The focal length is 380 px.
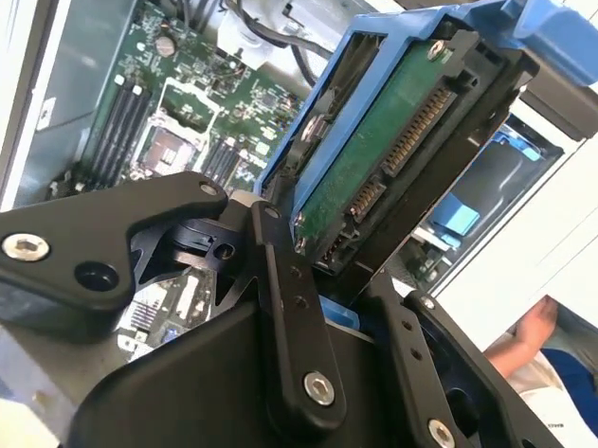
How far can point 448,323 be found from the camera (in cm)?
11.4

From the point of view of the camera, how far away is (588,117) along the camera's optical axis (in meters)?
0.310

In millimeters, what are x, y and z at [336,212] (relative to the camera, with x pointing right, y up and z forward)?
(11, 3, 112)

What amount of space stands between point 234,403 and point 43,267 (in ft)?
0.130

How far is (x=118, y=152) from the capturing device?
46.7cm

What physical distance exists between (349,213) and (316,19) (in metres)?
0.286

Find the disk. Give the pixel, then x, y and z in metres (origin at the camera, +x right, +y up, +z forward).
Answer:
(393, 148), at (0.026, 0.021, 0.102)

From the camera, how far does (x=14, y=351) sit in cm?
6.0

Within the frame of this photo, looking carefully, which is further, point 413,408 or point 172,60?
point 172,60

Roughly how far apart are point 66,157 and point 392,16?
1.409 ft

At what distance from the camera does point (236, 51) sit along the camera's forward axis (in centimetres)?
34.4

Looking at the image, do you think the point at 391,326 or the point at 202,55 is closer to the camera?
the point at 391,326

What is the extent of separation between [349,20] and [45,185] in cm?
36.9

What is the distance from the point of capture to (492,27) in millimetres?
91

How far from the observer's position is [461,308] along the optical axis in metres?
0.635

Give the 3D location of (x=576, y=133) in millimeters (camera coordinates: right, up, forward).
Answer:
(235, 77, 315)

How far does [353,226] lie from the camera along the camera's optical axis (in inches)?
4.32

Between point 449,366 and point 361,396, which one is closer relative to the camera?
point 361,396
